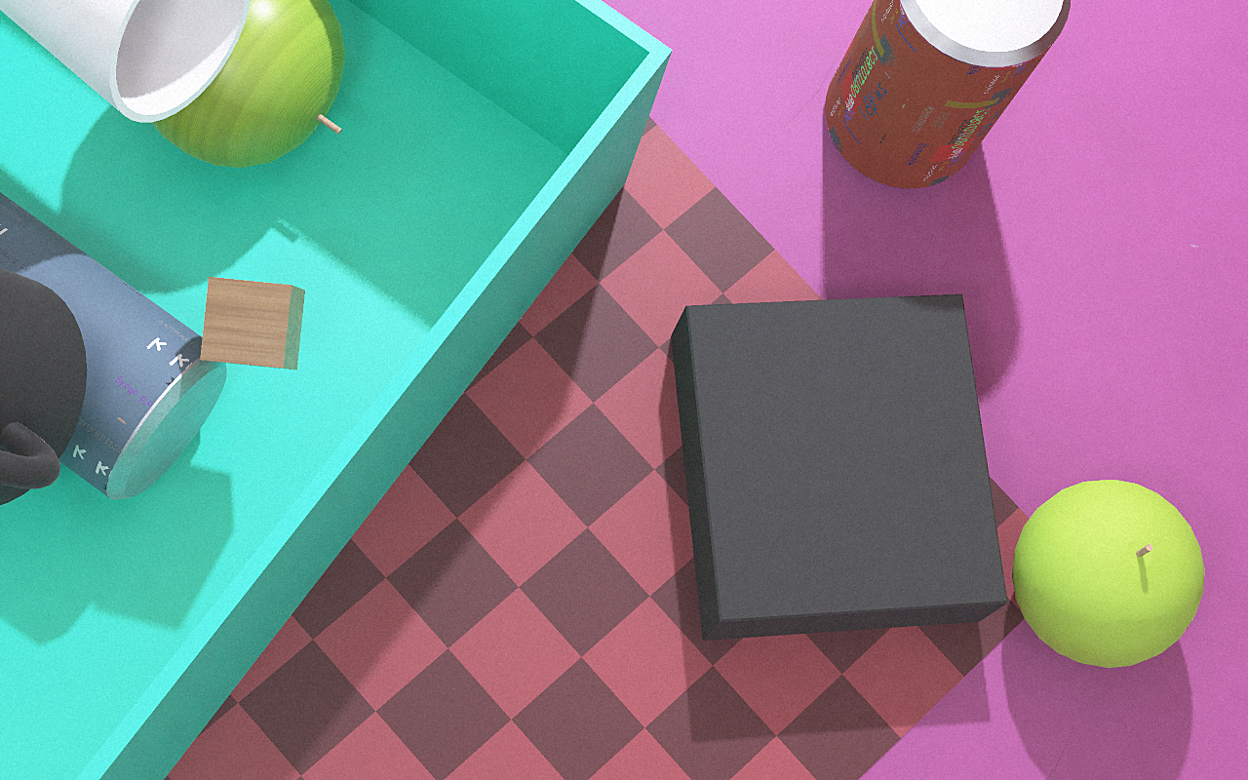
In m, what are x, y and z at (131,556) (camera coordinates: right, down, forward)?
(-0.182, 0.061, 0.779)

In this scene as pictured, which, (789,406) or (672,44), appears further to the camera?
(672,44)

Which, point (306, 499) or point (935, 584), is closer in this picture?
point (306, 499)

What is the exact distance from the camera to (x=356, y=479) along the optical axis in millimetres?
717

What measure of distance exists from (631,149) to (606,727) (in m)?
0.220

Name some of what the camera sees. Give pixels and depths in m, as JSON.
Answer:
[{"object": "can", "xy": [933, 82], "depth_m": 0.778}]

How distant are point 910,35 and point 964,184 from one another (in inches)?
4.89

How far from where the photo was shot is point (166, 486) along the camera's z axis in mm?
788

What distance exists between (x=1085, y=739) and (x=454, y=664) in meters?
0.245

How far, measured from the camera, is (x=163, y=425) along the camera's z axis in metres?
0.738

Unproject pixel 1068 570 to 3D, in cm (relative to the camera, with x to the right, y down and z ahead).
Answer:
(16.2, 6.6, 77.0)

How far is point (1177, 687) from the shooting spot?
0.823m

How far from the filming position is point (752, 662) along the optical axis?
0.802m

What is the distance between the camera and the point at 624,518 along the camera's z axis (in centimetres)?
81.2

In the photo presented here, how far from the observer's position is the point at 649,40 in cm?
74.1

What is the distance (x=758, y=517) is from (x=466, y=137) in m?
0.198

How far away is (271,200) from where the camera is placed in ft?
2.716

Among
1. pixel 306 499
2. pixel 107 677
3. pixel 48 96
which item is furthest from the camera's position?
pixel 48 96
